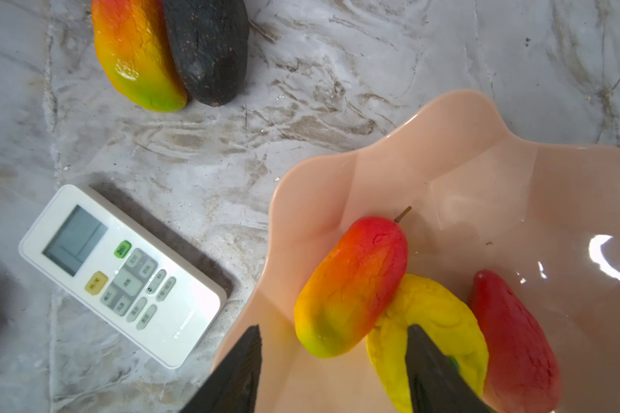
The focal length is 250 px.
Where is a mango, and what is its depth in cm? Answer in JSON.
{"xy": [350, 291], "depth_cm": 12.8}
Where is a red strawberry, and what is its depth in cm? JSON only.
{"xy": [514, 342], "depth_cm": 14.1}
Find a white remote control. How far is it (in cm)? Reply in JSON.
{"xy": [122, 276], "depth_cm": 16.5}
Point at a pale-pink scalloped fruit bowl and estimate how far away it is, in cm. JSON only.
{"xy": [487, 128], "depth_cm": 13.9}
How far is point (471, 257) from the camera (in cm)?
18.2
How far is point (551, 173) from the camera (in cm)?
14.7
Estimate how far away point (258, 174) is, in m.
0.191
